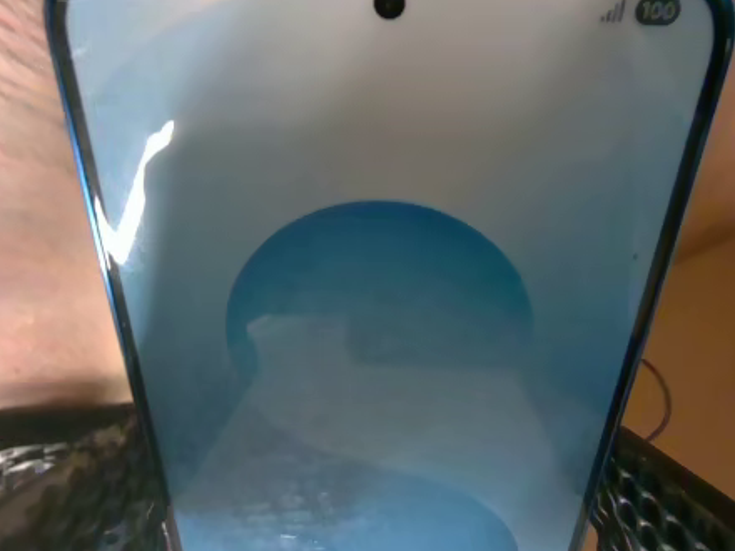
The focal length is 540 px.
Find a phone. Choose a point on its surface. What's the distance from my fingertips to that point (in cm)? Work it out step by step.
Where the fingertips would meet: at (383, 452), depth: about 9.5 cm
Phone: at (390, 136), depth: about 6.4 cm
Forward = object depth - fingertip depth = 6.4 - 9.5 = -3.1 cm
Right of the fingertips: about 0.1 cm
Down from the fingertips: about -4.8 cm
Total distance = sqrt(forward^2 + right^2 + down^2) = sqrt((-3.1)^2 + 0.1^2 + (-4.8)^2) = 5.7 cm
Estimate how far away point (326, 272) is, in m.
0.073
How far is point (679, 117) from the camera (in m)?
0.063
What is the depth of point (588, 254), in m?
0.071
